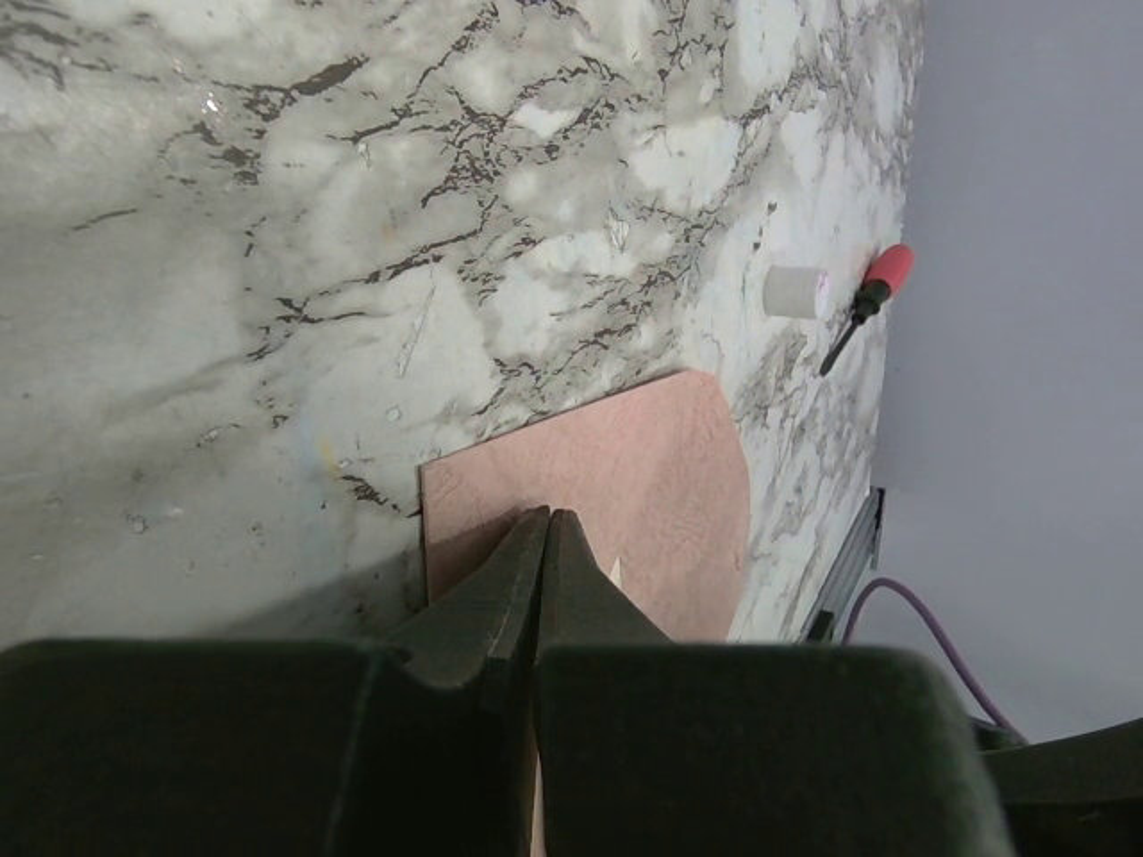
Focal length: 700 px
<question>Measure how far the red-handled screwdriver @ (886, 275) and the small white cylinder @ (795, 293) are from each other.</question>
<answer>approx. 22 centimetres</answer>
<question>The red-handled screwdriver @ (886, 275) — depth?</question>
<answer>approx. 45 centimetres</answer>
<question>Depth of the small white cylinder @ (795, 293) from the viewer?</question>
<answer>approx. 27 centimetres</answer>
